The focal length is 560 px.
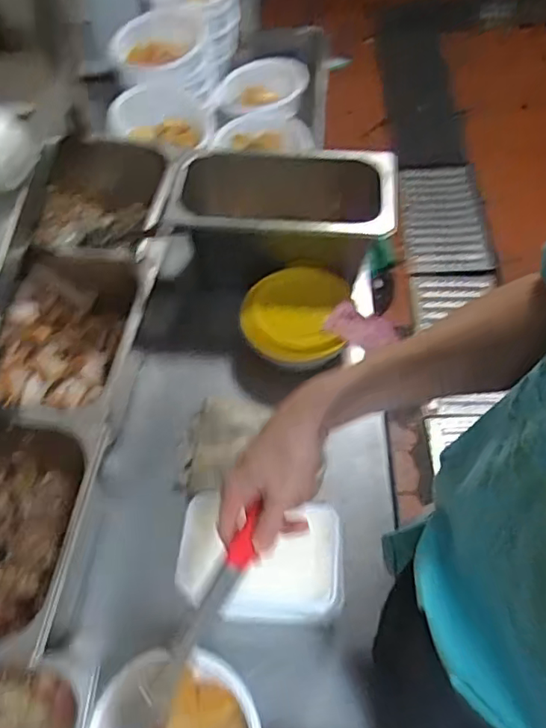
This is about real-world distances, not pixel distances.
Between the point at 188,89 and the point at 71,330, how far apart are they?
1.909 feet

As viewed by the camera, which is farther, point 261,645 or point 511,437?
point 261,645

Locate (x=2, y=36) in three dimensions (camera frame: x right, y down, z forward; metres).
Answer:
(-0.576, -0.682, 1.234)

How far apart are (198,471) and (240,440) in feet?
0.229

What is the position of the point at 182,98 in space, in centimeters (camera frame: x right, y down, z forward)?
(-18.2, -50.9, 115.5)

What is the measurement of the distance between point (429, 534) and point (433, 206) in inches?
81.01

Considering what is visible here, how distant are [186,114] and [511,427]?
0.999 m

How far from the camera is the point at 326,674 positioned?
61.5 cm

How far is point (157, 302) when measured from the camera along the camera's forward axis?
3.000 feet

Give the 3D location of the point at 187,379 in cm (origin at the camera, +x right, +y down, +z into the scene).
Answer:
(-13.4, 2.8, 86.5)

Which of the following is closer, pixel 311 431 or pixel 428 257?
pixel 311 431

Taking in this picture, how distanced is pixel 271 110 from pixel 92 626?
0.977m

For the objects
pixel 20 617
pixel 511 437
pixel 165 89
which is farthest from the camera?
pixel 165 89

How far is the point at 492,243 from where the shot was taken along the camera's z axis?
2471 mm

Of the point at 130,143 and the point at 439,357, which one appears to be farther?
the point at 130,143

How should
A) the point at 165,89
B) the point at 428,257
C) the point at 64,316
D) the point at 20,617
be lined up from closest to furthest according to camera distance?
1. the point at 20,617
2. the point at 64,316
3. the point at 165,89
4. the point at 428,257

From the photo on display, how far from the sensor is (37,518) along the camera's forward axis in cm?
66.0

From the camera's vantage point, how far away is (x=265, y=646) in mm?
645

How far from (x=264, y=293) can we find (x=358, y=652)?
518 mm

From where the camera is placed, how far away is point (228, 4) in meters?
1.272

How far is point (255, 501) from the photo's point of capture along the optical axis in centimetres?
44.1

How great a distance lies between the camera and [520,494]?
1.290ft

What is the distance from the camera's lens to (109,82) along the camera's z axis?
141.3 centimetres
